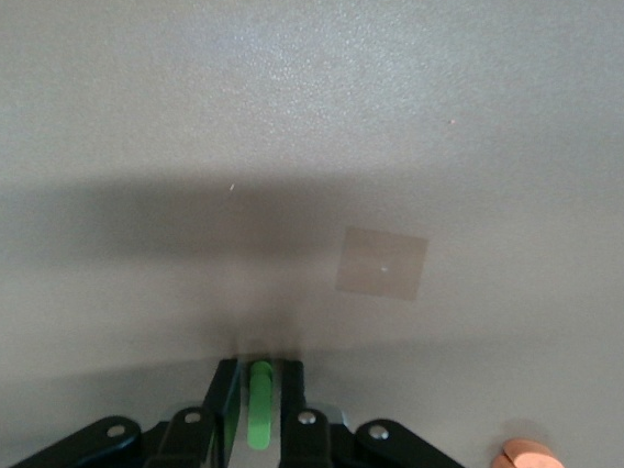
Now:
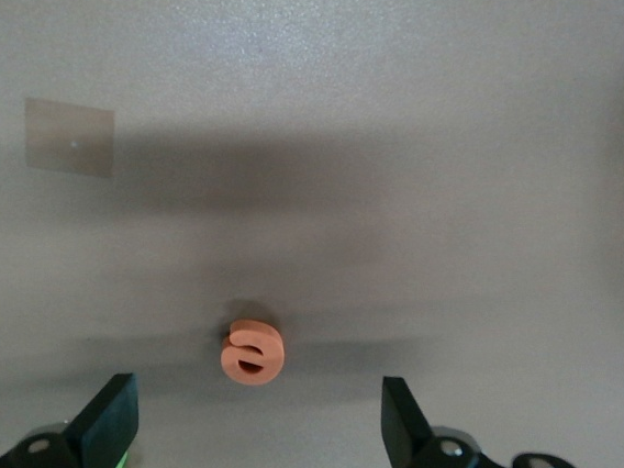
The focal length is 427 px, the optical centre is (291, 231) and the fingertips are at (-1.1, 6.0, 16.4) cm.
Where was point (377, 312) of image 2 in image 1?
out of view
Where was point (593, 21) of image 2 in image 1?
out of view
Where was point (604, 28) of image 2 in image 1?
out of view
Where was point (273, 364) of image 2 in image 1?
out of view
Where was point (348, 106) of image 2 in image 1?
out of view
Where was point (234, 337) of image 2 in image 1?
[519, 460]
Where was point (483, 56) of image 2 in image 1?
out of view
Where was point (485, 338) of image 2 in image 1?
out of view
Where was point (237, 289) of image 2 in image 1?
[513, 409]
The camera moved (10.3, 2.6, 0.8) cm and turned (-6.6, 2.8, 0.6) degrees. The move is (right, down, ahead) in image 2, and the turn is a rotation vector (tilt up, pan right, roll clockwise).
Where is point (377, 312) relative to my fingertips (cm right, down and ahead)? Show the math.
Match in image 1: out of view, so can't triangulate
Estimated depth ≈ 17.5 cm
Right of the camera = (x - centre x) · depth / focal length = (377 - 291) · 17.5 / 427 = 3.5 cm
Down from the camera = (y - centre y) · depth / focal length = (312 - 231) · 17.5 / 427 = 3.3 cm
Offset = (right, down, depth) - fingertips = (3.5, 3.3, 17.5) - (-1.1, 6.0, 16.4) = (4.6, -2.7, 1.1) cm
Between the fingers? no
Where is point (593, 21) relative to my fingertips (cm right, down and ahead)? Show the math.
Match in image 1: out of view, so can't triangulate
Estimated depth ≈ 14.5 cm
Right of the camera ≈ 10.4 cm
Down from the camera ≈ -7.2 cm
Offset = (right, down, depth) - fingertips = (10.4, -7.2, 14.5) - (-1.1, 6.0, 16.4) = (11.5, -13.2, -1.9) cm
Between the fingers? no
